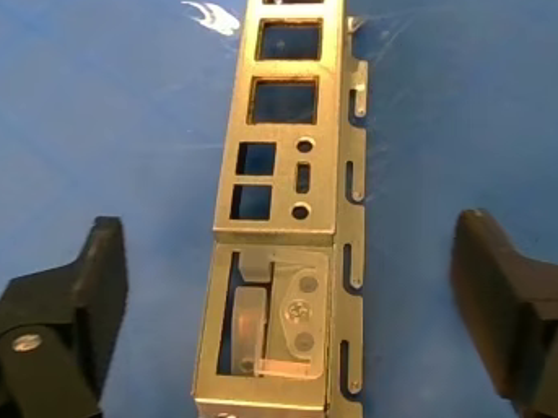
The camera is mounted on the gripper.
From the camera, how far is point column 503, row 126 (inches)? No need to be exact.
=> 7in.
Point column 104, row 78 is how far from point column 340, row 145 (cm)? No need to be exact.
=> 8cm.
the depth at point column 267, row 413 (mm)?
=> 134mm.
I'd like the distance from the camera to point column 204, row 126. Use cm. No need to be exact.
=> 19cm.
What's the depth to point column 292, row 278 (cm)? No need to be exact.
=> 14cm.
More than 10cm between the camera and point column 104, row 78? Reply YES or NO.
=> YES.
